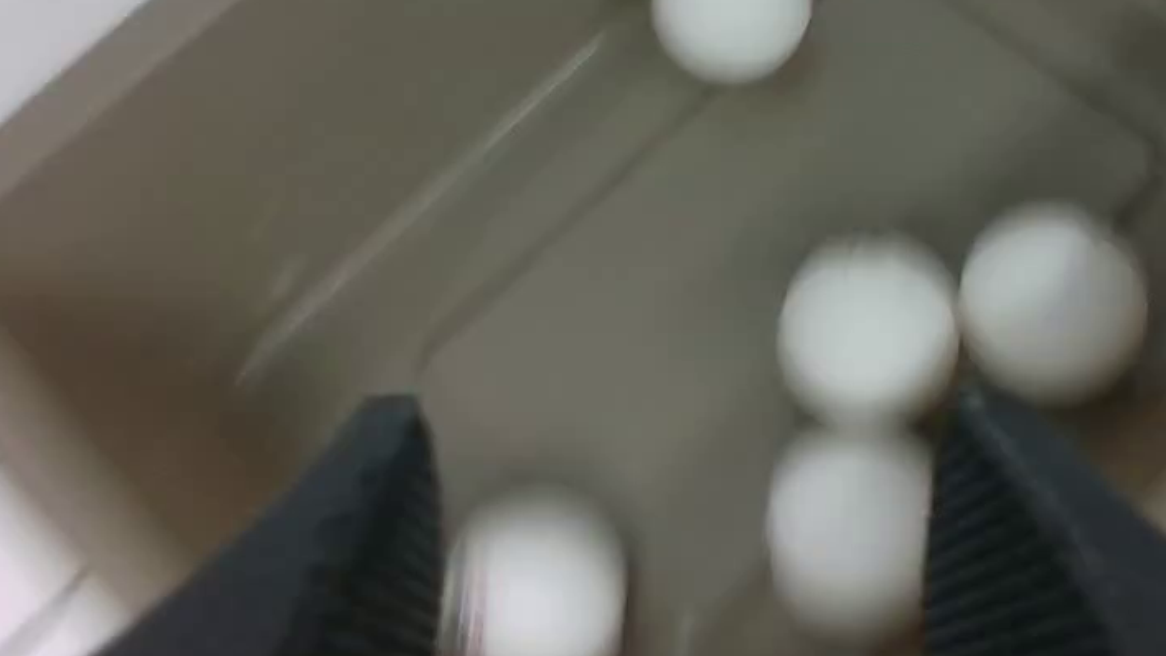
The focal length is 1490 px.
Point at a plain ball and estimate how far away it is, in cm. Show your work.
Position in the image: (1056, 287)
Edge pixels: (1053, 205), (1053, 406)
Size in pixels = 406 - 205 = 201 px
Physical size ≈ 4.3 cm
Depth = focal length · physical size / size in pixels = 1490 · 4.3 / 201 = 31.9 cm
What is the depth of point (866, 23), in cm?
38.8
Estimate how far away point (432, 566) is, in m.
0.113
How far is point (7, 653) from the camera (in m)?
0.356
